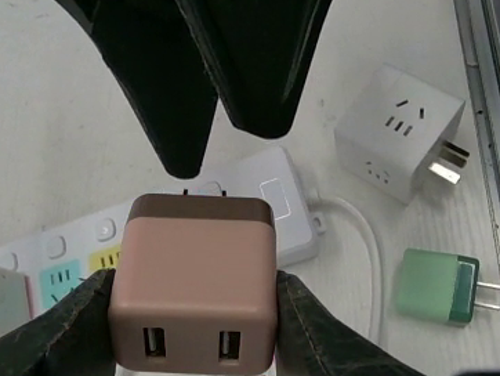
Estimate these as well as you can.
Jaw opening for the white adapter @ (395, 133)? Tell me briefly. My estimate is 0.083 meters.
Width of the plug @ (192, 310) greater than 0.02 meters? yep
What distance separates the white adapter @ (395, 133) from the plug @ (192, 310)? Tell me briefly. Looks like 0.252 meters.
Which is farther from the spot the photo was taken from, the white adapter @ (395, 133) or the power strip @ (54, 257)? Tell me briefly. The power strip lies farther out.
